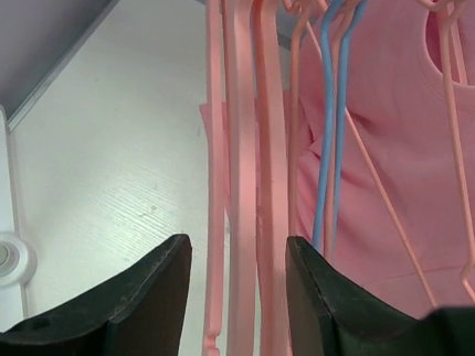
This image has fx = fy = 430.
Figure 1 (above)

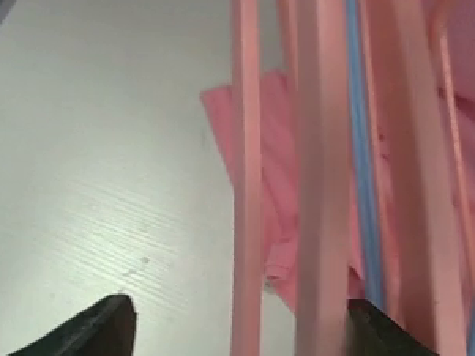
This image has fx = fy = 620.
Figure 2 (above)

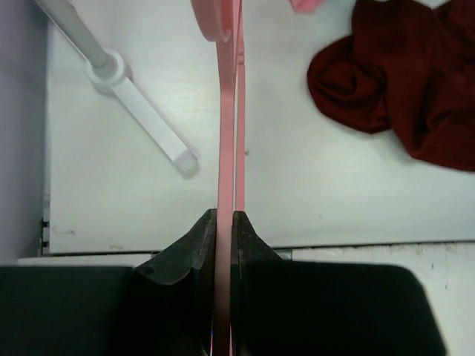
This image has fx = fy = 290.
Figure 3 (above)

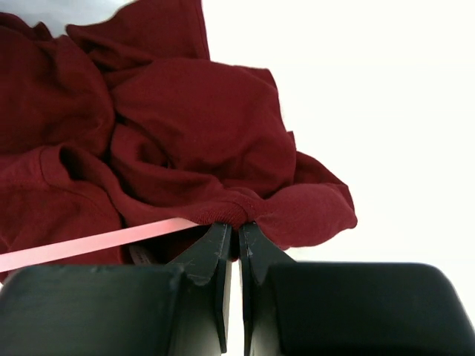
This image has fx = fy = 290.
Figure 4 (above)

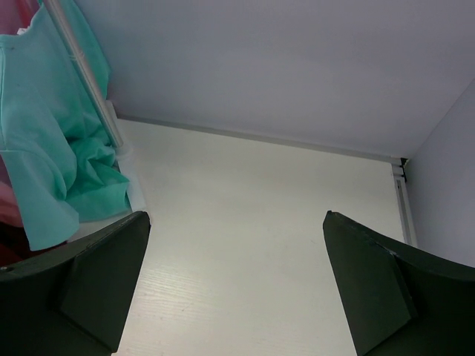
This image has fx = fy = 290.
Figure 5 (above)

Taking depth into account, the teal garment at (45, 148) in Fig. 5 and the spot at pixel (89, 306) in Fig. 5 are 377mm apart.
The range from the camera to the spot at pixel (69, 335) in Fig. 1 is 62mm.
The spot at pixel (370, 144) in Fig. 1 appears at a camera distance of 466mm.
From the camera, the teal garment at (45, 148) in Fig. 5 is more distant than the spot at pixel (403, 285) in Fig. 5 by 316mm.
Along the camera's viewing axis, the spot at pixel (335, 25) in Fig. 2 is 139mm out.
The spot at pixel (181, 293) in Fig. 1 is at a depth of 134mm.
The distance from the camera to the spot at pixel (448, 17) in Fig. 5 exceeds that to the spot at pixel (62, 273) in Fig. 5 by 382mm.
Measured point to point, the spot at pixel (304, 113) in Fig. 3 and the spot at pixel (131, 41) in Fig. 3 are 281mm apart.
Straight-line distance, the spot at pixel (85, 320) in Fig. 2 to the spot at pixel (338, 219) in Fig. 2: 58mm.
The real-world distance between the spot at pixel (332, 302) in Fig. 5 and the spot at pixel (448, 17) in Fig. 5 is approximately 501mm.
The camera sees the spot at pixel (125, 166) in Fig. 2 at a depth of 506mm.
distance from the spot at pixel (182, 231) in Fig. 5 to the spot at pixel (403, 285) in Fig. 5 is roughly 513mm
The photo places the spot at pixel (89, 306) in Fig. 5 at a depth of 91mm.
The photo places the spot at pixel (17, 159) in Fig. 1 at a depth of 514mm.
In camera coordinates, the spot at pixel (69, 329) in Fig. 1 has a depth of 69mm.
